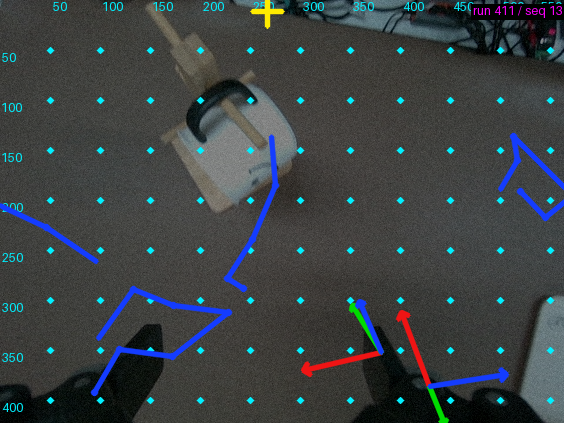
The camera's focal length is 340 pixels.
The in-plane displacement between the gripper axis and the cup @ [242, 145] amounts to 2.8 cm to the left and 11.2 cm up.
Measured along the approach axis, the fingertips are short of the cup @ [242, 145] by 15.2 cm.
